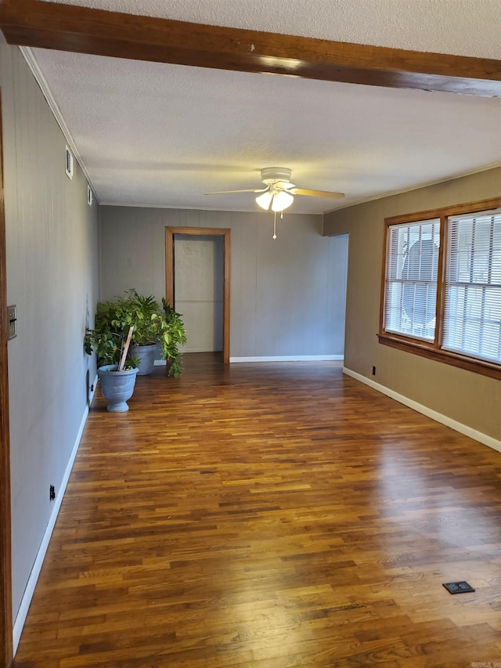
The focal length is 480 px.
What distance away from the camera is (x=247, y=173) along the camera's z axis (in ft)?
14.8

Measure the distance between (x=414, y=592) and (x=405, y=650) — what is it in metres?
0.38

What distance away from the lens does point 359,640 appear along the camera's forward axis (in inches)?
75.5

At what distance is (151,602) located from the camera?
6.95 ft

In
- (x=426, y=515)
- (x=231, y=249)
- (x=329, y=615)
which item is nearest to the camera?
(x=329, y=615)

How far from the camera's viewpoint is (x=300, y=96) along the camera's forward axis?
2.48 meters

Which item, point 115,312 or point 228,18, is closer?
point 228,18

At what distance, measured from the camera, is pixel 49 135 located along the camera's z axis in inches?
106

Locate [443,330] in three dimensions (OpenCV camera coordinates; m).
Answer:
(1.91, -0.03, 4.79)

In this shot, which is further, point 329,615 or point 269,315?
point 269,315

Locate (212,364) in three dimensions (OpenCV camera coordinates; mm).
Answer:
(-583, 469, 7445)

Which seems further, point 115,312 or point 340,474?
point 115,312

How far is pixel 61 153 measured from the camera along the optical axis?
3.14 metres

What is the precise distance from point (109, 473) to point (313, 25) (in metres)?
2.98

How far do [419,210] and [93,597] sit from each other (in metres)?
4.59

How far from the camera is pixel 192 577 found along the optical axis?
2.30 m

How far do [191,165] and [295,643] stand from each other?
3.57 meters

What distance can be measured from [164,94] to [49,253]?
1.06m

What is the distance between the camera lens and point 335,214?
7.15m

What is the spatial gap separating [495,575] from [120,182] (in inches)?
185

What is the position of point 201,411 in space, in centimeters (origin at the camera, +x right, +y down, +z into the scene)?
(-51, 80, 502)

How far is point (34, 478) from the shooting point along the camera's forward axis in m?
2.25

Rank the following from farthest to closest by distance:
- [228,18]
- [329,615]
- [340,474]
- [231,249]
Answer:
[231,249] → [340,474] → [329,615] → [228,18]
